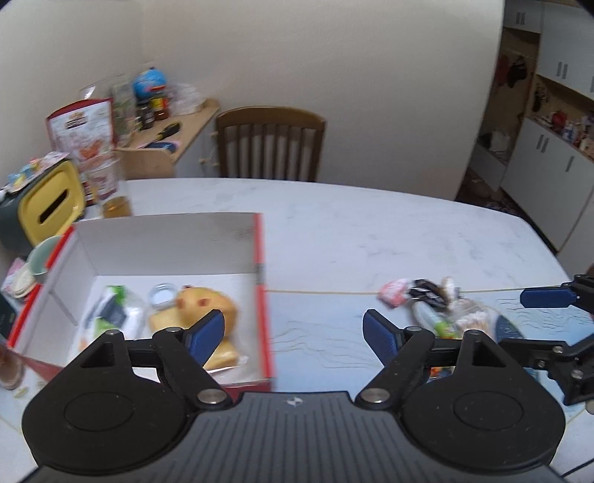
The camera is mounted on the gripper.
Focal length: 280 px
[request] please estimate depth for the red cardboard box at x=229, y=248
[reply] 36.7 centimetres
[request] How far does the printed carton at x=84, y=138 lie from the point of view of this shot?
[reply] 43.8 centimetres
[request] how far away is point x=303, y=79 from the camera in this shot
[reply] 99.7 centimetres
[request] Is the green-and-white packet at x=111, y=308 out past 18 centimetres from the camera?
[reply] yes
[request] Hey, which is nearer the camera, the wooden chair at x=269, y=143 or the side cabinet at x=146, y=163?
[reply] the side cabinet
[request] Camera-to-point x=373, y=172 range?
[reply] 129.5 centimetres
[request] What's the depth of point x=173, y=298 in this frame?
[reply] 34.9 centimetres
